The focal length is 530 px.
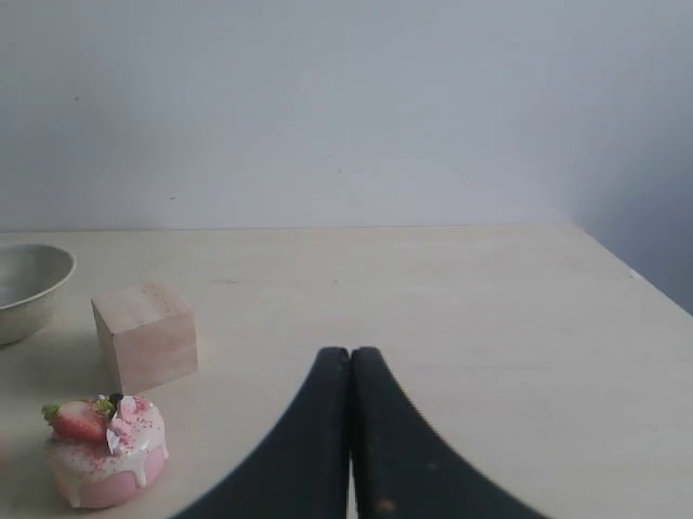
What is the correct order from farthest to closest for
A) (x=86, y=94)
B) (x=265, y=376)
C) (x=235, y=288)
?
(x=86, y=94), (x=235, y=288), (x=265, y=376)

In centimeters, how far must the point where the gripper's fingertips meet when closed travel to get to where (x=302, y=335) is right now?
37.4

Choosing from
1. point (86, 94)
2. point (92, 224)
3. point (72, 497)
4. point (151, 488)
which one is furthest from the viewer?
point (92, 224)

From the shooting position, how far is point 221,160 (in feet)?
2.146

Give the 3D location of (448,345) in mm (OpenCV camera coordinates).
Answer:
(93, 97, 480)

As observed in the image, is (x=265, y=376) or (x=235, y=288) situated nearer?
(x=265, y=376)

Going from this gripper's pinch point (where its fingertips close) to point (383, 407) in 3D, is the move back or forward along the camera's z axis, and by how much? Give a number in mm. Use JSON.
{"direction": "back", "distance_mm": 31}

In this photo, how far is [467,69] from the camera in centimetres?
63.1

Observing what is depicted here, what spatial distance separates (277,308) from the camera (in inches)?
20.78

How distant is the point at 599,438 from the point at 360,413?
0.364 metres

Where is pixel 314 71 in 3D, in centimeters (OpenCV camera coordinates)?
(-3.5, -19.1, 61.5)

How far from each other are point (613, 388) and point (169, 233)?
0.521 meters

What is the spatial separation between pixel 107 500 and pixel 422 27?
0.536 meters

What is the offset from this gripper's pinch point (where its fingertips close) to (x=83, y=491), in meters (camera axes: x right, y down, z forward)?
(-0.150, 0.111, 0.186)

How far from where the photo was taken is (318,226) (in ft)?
2.325

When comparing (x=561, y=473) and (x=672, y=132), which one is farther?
(x=672, y=132)

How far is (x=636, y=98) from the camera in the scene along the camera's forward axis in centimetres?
66.9

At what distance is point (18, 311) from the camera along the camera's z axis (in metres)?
0.431

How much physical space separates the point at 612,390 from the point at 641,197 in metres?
0.404

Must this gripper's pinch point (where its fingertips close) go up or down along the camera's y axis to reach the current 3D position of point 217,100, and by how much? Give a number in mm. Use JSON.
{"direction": "up", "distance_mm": 194}

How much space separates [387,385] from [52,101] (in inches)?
24.98

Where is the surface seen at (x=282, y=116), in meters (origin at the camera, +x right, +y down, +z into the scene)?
(-0.075, -0.145, 0.636)

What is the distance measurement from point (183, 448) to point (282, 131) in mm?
392

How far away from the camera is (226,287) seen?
562 mm

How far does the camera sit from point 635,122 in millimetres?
684

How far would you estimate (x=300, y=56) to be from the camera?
606 millimetres

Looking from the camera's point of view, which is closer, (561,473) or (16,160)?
(561,473)
